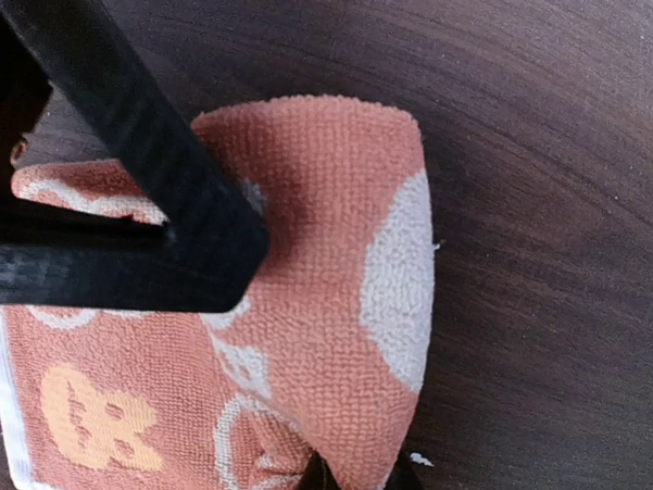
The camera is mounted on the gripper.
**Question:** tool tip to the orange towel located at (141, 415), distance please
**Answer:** 67 mm

